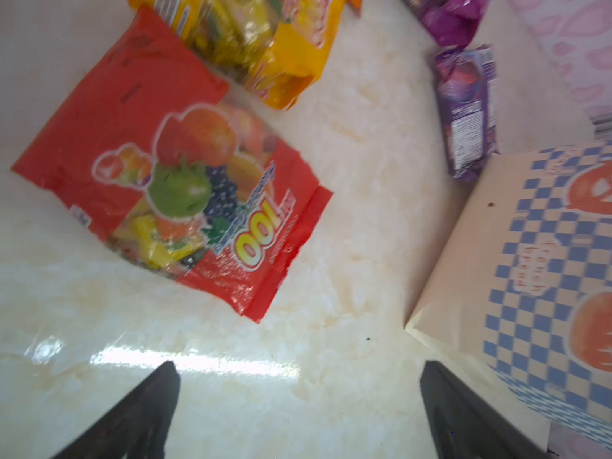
(1) If the small purple packet at <464, 115> and the red fruit packet at <162, 166> were slid sideways until both sat on one line of sight from the camera, which would be hidden behind the other, the red fruit packet at <162, 166> or the small purple packet at <464, 115>?
Solution: the small purple packet
(2) Sweeping your eyes left to right across the picture, which one do you see second, the red fruit packet at <162, 166> or the small purple packet at <464, 115>?
Solution: the small purple packet
(3) Suppose a straight sweep across the picture passes the small purple packet at <464, 115> and then the red fruit packet at <162, 166>. Does it end on the right or left side?
Solution: left
(4) Which of the red fruit packet at <162, 166> or the small purple packet at <464, 115> could a straight wire from the camera reach using the shorter length?
Solution: the red fruit packet
